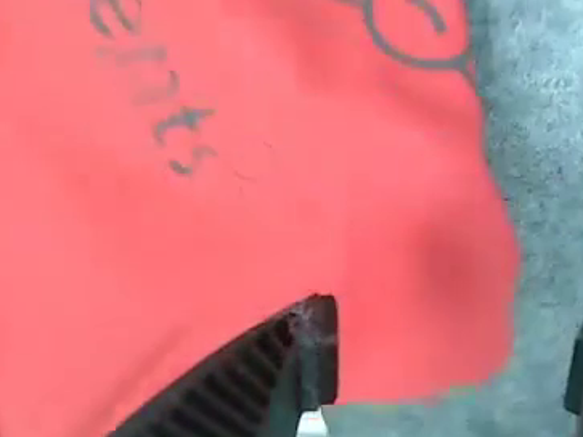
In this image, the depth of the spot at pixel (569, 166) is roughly 19.6 centimeters.
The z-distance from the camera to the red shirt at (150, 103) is 18.2 centimeters.
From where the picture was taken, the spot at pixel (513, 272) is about 20.5 centimeters away.
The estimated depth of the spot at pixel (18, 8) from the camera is 17.9 centimeters.
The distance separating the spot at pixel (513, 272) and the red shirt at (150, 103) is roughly 11.0 centimeters.
